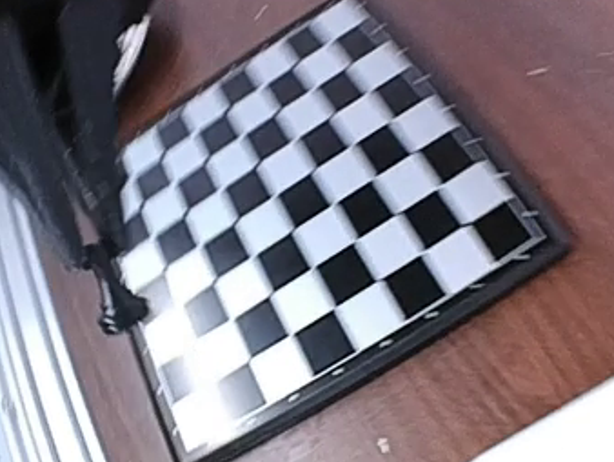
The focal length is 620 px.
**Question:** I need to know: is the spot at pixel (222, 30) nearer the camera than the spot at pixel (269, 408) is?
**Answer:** no

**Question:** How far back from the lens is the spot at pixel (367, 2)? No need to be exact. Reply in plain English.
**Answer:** The spot at pixel (367, 2) appears at a camera distance of 47 cm.

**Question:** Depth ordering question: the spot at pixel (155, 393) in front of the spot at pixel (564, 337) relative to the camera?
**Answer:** no

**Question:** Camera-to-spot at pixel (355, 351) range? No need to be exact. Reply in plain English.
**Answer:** The z-distance from the camera to the spot at pixel (355, 351) is 36 cm.

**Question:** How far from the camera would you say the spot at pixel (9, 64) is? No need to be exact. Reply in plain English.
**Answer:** The z-distance from the camera to the spot at pixel (9, 64) is 15 cm.

